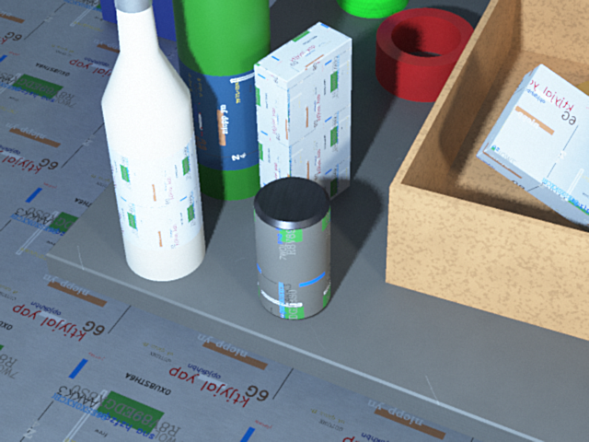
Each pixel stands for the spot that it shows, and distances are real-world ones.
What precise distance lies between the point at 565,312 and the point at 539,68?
0.217m

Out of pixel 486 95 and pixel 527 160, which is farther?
pixel 486 95

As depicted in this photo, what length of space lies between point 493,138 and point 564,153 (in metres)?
0.064

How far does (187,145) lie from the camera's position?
1.103 metres

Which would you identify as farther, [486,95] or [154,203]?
[486,95]

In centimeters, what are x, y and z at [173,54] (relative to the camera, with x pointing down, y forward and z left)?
(-33.2, 254.1, 24.2)

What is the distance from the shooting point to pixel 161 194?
3.668ft

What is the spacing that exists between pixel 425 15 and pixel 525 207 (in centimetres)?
28.1

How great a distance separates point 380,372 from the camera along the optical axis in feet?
3.635

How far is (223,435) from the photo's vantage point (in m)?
1.866

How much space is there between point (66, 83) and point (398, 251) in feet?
4.805

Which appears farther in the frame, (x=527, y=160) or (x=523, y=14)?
(x=523, y=14)

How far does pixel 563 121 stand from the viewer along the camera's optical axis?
44.46 inches

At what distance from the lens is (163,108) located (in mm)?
1063

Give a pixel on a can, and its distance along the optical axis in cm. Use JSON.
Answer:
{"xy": [293, 247], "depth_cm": 108.5}

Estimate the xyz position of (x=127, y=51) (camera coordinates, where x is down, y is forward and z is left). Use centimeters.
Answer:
(-13.9, 103.9, 13.6)

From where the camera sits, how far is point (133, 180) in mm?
1108

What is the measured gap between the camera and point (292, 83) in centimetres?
111.9
